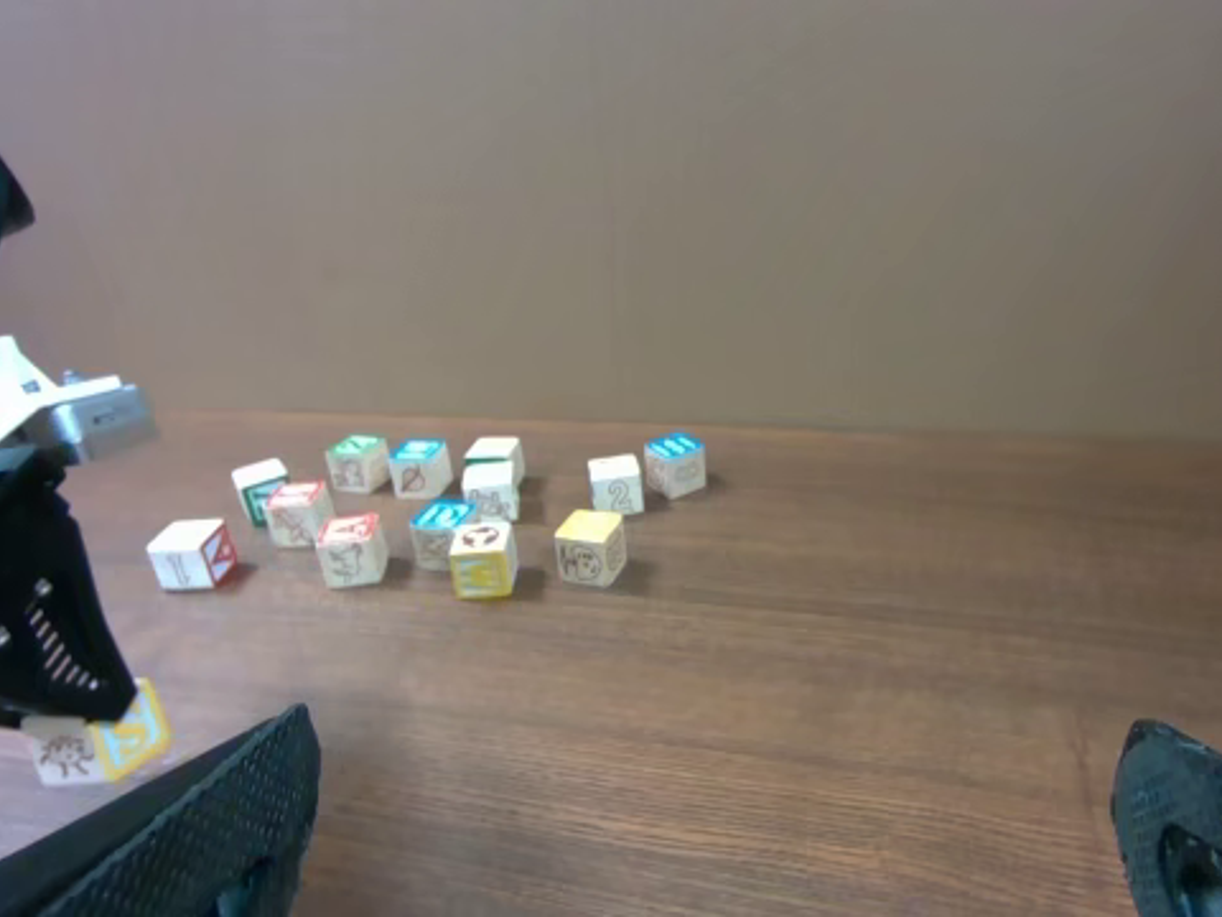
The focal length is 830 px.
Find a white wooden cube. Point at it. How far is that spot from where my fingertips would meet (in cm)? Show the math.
Where the fingertips would meet: pixel (715, 759), depth: about 9.5 cm
White wooden cube: pixel (192, 548), depth: about 46.1 cm
Ahead = object depth - fingertip depth = 46.1 - 9.5 = 36.6 cm
Right of the fingertips: about -29.5 cm
Down from the fingertips: about 1.7 cm
Total distance = sqrt(ahead^2 + right^2 + down^2) = sqrt(36.6^2 + (-29.5)^2 + 1.7^2) = 47.0 cm
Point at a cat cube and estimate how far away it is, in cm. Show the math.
Position in the image: (591, 551)
Edge pixels: (590, 510), (590, 584)
Apparent size = 584 - 510 = 74 px
Actual size: about 4.1 cm
Distance = focal length * actual size / apparent size = 830 * 4.1 / 74 = 46.0 cm
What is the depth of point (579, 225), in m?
0.61
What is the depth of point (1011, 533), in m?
0.48
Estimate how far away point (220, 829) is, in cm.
7.6
